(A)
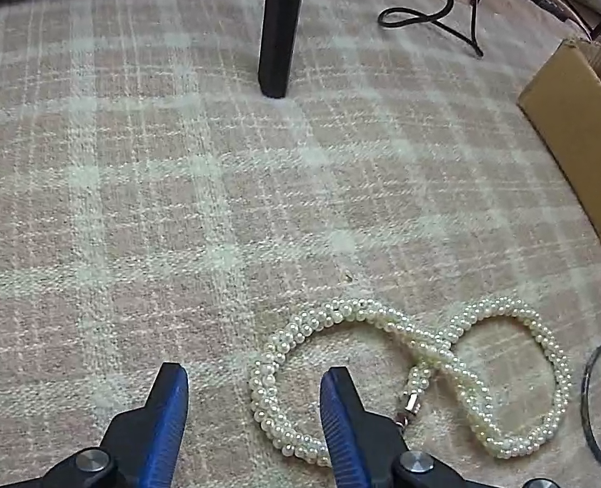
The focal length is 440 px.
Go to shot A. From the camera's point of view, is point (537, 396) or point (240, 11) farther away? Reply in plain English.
Of point (240, 11) and point (537, 396), the camera is farther from point (240, 11).
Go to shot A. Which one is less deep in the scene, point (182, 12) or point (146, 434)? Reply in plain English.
Checking point (182, 12) against point (146, 434), the one with less depth is point (146, 434).
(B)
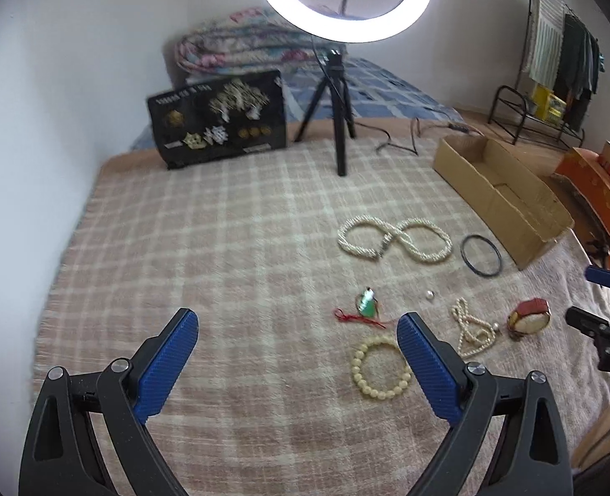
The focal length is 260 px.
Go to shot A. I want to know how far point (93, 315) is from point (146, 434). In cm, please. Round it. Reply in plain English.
From point (93, 315) to point (146, 434) it is 6 cm.
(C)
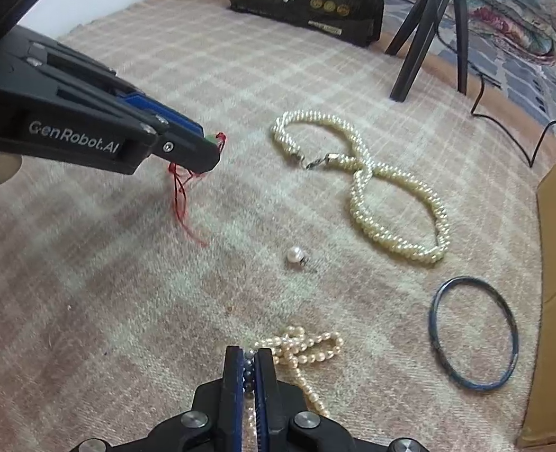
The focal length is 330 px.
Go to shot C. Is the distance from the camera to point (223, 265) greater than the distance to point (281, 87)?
no
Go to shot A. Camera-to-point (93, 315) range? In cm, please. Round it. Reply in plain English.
The range from the camera to point (93, 315) is 13 cm.
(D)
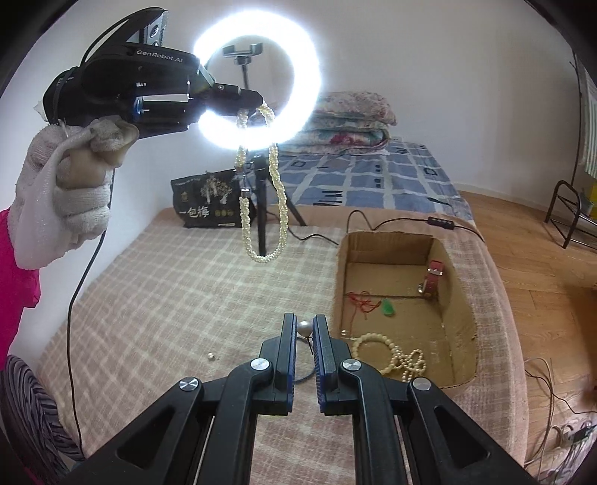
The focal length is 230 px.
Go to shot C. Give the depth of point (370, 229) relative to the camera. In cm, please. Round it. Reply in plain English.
The camera is separated from point (370, 229) by 19 cm.
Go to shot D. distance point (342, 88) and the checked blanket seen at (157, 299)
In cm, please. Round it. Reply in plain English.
As the crow flies, point (342, 88) to the checked blanket seen at (157, 299) is 155 cm.
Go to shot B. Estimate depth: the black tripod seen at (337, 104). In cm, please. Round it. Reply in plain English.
Measured from the camera, the black tripod seen at (337, 104) is 35 cm away.
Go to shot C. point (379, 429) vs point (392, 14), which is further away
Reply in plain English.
Looking at point (379, 429) and point (392, 14), the one further back is point (392, 14).
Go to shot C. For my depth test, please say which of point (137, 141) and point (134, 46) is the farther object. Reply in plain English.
In terms of distance to the camera, between point (137, 141) and point (134, 46) the larger belongs to point (134, 46).
